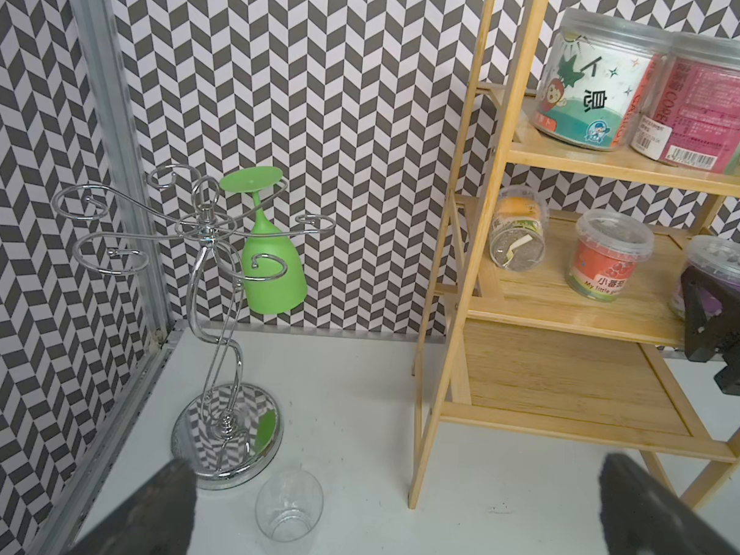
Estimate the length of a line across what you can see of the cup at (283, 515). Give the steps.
Actual size ≈ 7.7 cm
Edges: (255, 508), (317, 524)
Size in the image = √((317 − 255)² + (524 − 508)²) = 64 px
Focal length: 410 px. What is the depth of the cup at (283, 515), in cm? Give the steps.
Depth = focal length × actual size / size in the image = 410 × 7.7 / 64 = 49.3 cm
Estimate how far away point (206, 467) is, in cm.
52.3
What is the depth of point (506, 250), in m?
0.419
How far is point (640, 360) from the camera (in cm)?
53.7
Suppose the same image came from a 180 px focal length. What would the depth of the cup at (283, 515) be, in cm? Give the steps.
Depth = focal length × actual size / size in the image = 180 × 7.7 / 64 = 21.7 cm
